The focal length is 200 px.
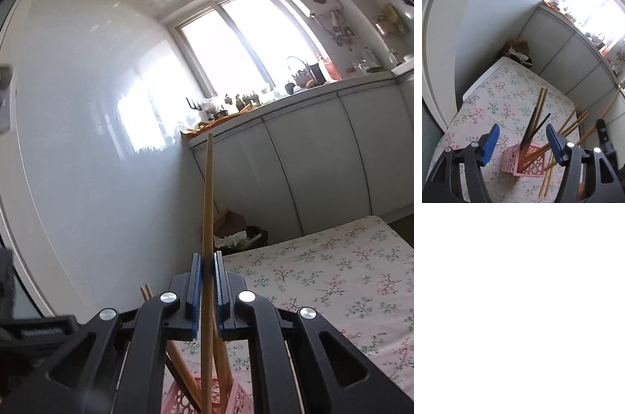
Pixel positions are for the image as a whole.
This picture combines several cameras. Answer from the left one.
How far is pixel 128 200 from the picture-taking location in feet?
1.873

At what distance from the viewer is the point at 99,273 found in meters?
0.415

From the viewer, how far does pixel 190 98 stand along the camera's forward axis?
1.233m

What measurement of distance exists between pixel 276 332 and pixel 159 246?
61.2 cm

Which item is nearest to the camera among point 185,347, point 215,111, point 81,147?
point 185,347

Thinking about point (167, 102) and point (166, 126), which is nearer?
point (166, 126)

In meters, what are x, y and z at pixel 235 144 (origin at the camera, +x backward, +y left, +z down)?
(-0.906, -0.138, -0.304)

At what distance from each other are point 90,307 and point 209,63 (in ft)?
6.199

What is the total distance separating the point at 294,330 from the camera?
5.9 centimetres

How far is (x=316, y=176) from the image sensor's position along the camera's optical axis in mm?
802

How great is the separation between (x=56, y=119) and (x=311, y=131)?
3.145ft

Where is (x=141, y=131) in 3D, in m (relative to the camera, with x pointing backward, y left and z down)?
(-0.702, 0.256, -0.294)

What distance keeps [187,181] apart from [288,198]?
0.489 meters

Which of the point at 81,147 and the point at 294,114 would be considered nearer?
the point at 81,147

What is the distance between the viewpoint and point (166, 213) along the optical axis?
711 mm

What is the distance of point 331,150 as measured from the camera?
736 mm

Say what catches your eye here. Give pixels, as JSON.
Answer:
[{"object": "basket", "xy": [237, 401]}, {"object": "wooden chopstick", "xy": [207, 204]}]

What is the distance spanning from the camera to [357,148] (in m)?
0.677
